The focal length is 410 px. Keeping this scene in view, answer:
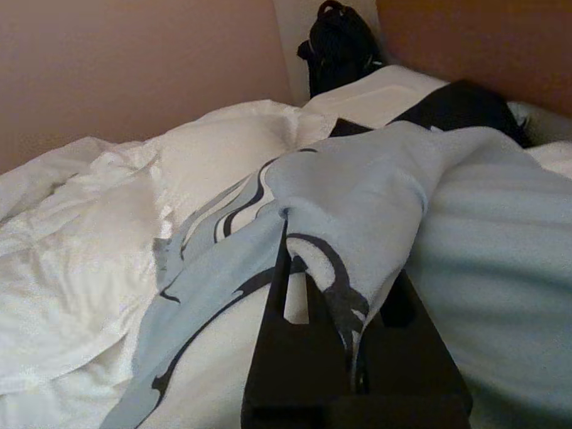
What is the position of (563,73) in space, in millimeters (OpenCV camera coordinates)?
(552, -280, 784)

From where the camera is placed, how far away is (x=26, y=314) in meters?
0.800

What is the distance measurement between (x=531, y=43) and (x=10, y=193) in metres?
1.498

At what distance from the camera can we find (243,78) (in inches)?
81.83

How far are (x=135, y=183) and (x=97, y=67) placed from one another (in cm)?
106.1

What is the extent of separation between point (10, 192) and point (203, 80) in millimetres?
1026

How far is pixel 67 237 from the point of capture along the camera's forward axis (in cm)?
89.2

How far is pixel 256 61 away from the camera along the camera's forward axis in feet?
6.782

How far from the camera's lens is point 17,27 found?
162.3 centimetres

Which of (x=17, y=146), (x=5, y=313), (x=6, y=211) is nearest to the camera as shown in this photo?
(x=5, y=313)

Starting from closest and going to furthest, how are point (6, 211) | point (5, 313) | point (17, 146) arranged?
point (5, 313), point (6, 211), point (17, 146)

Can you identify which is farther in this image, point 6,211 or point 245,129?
point 6,211

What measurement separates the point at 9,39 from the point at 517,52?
1802 millimetres

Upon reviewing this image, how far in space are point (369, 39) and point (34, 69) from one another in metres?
1.383

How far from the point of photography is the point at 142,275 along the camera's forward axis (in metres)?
0.783

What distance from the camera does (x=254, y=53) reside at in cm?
204.7

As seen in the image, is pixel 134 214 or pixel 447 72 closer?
pixel 134 214

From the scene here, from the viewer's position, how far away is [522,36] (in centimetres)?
85.5

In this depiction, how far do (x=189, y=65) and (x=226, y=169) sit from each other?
1253mm

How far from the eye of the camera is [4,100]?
1.706 meters

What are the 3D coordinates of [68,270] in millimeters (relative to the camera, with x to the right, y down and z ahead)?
(-443, 114, 833)

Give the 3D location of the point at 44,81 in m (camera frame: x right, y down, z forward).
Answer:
(-1.014, -0.556, 1.733)

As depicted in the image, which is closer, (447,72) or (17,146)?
(447,72)
